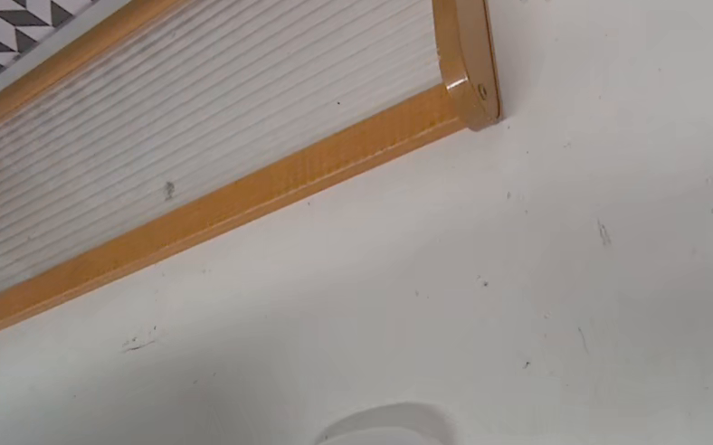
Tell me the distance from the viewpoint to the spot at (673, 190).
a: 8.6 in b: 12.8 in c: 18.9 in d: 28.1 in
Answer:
a
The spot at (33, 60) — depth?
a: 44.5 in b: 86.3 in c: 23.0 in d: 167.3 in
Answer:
c
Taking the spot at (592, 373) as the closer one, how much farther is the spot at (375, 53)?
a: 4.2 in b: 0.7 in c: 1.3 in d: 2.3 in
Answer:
a
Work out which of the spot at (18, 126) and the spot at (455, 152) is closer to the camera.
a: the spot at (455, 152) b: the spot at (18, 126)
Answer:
a
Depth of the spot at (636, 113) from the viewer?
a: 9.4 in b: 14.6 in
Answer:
a
